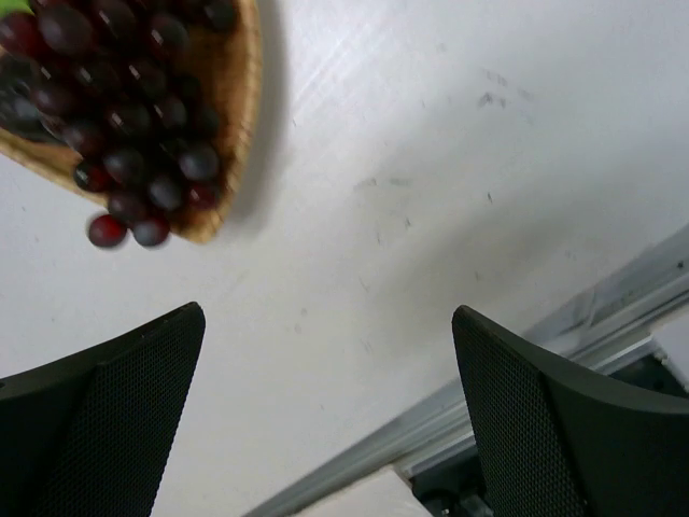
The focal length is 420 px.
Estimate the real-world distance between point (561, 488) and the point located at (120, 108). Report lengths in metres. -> 0.23m
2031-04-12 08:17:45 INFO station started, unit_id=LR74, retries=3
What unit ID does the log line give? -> LR74
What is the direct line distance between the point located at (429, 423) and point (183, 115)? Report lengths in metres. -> 0.27m
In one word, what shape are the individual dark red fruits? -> Round
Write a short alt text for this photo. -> Dark, round fruit sits in a wooden dish on a scuffed white surface, with two black gripper fingers in front.
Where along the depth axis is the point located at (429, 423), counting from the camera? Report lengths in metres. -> 0.32m
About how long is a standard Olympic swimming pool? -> An Olympic swimming pool is 50 metres long.
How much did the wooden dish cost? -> Can't tell from the photo.
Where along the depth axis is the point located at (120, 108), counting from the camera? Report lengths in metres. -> 0.20m
